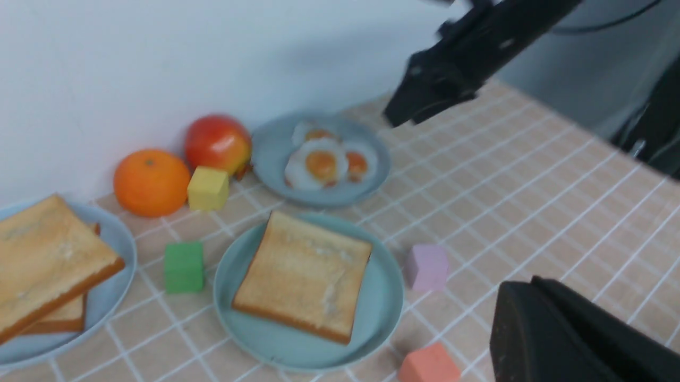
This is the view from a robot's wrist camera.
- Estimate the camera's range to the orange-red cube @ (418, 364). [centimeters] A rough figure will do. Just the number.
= 41
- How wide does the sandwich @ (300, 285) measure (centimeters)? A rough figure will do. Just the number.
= 11
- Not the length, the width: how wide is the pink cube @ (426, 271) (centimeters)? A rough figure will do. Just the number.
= 5
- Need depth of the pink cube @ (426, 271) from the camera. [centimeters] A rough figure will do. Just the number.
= 49
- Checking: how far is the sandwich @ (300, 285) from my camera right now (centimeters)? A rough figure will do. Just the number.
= 46
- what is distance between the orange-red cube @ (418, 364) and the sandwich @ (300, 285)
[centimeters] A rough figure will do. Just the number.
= 13
